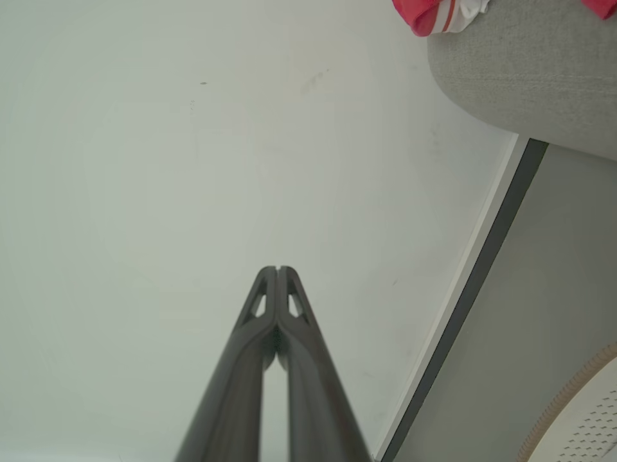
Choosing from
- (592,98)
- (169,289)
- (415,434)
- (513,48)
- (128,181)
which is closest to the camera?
(592,98)

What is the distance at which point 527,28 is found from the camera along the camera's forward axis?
224 mm

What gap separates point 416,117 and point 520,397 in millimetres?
533

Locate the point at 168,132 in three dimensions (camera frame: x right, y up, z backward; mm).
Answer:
(-225, 158, -497)

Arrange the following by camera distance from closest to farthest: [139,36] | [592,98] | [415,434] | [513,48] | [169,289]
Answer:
[592,98], [513,48], [139,36], [169,289], [415,434]

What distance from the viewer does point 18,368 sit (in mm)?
640

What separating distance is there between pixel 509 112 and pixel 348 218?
0.326 m

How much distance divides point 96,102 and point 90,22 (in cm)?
10.5

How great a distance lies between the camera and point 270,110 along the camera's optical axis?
19.83 inches

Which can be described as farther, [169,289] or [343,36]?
[169,289]

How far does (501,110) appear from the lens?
0.303 metres

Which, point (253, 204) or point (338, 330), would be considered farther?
point (338, 330)

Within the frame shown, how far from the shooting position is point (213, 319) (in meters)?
0.651

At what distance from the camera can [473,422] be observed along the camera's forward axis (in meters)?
0.667

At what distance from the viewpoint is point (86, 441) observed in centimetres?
77.5

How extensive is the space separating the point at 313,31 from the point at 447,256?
0.472m

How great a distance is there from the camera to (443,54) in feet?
1.096

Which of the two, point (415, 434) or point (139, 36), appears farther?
point (415, 434)

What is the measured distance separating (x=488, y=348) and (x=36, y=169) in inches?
36.20

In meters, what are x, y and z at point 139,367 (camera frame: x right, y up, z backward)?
(-0.400, -0.322, -0.685)

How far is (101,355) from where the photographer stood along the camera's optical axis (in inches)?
25.96

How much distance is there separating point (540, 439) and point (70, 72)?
0.787 meters

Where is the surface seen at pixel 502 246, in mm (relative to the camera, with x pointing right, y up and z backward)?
(390, -33, -663)
